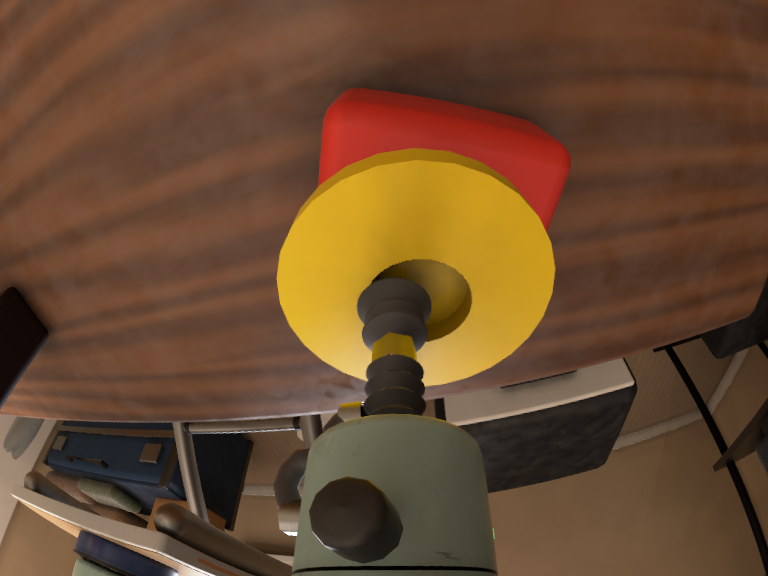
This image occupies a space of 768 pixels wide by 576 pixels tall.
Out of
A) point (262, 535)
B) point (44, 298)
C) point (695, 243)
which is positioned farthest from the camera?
point (262, 535)

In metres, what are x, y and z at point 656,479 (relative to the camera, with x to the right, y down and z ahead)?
(1.666, 1.171, 1.664)

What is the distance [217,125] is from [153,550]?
0.447 m

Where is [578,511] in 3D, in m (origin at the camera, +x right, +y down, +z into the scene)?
(1.135, 1.305, 1.721)

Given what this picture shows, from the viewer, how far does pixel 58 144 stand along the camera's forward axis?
0.713 ft

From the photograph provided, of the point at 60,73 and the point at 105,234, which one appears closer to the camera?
the point at 60,73

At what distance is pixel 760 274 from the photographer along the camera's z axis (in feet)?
0.923

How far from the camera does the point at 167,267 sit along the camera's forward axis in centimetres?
29.4

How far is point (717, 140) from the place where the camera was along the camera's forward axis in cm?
20.5

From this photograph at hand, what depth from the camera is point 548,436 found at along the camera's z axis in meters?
0.788

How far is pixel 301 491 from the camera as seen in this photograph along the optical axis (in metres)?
2.308

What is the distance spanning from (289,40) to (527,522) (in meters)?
2.368

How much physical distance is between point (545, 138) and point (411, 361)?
0.140 meters

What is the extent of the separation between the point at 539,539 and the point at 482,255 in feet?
7.495

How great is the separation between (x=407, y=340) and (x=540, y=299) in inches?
2.10

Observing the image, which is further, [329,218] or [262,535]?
[262,535]

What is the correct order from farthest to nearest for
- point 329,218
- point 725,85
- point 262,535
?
point 262,535
point 725,85
point 329,218

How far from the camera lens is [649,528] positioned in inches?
57.38

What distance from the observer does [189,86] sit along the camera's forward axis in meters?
0.204

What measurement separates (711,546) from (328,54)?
105.32 inches

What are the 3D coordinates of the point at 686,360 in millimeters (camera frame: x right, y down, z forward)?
(1630, 391, 1542)

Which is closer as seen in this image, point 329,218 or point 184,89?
point 329,218

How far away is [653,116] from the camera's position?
204mm
